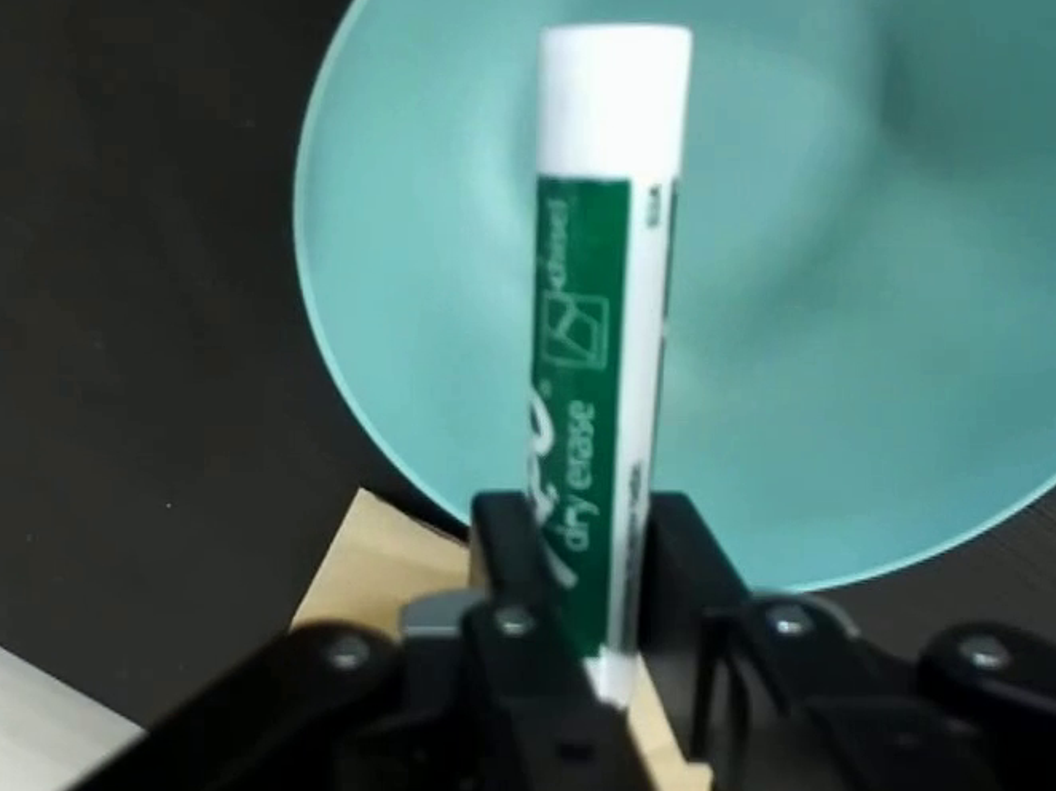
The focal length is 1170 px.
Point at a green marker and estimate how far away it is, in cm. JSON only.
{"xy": [616, 66], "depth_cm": 13.2}
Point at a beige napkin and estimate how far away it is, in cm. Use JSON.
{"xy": [390, 563], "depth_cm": 36.4}
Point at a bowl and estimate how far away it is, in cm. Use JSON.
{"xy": [956, 196], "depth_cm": 26.2}
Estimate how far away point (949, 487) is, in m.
0.25
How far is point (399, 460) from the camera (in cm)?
25.5
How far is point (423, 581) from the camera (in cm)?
36.4
